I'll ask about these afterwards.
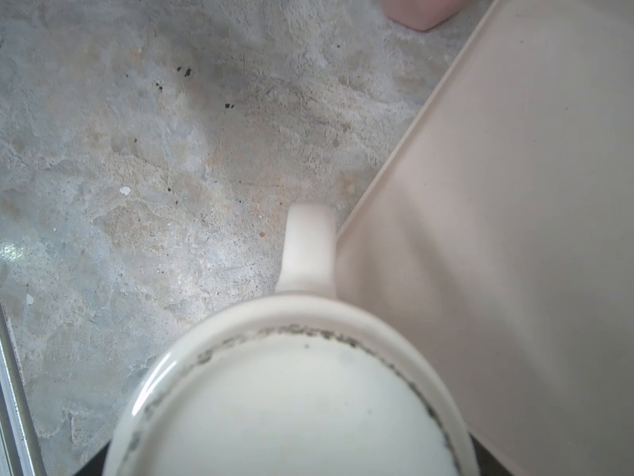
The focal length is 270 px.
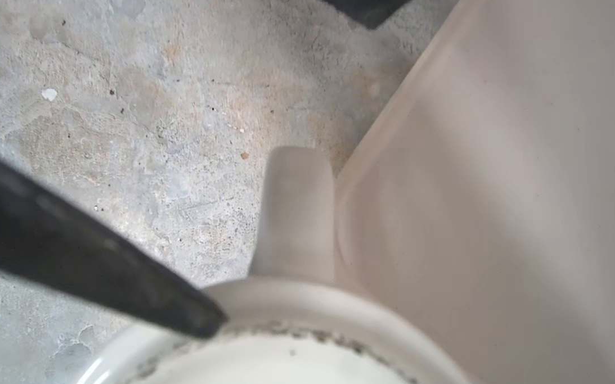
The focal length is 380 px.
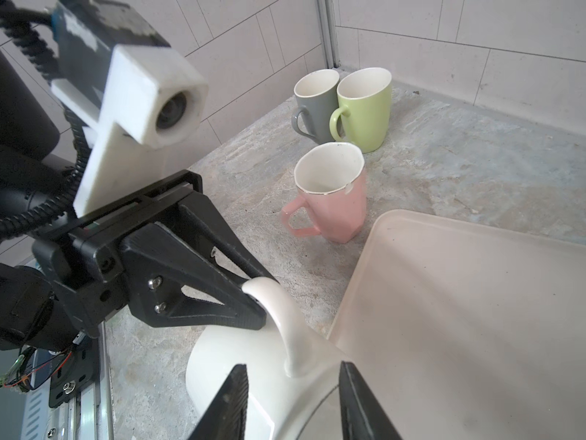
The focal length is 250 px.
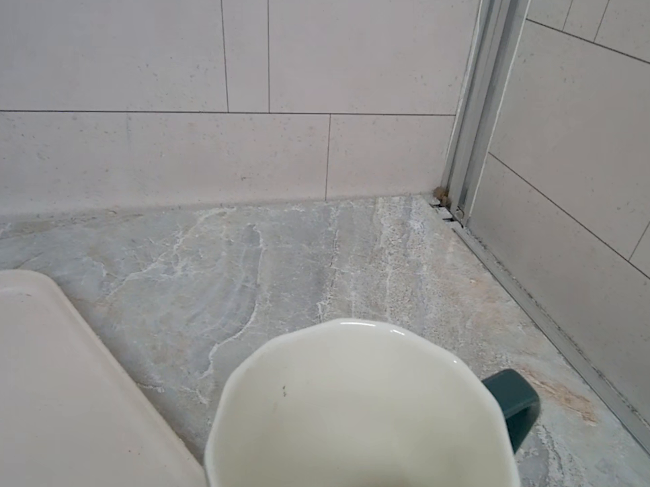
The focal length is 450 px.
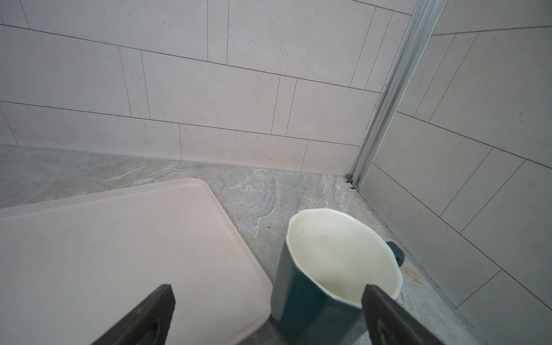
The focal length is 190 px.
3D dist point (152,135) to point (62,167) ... 171 mm
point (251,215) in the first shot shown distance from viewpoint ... 203 mm
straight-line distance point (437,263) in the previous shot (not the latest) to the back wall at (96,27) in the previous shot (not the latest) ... 331 mm
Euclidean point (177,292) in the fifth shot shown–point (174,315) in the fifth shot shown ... 23 mm
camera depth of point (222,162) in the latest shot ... 496 mm
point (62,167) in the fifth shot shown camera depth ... 383 mm
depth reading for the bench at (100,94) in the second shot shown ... 209 mm
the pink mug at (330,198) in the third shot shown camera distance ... 287 mm
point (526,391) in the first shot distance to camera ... 174 mm
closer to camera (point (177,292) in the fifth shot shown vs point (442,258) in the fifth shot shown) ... Point (177,292) in the fifth shot shown
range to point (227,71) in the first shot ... 228 mm
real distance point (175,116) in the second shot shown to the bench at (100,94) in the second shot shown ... 48 mm
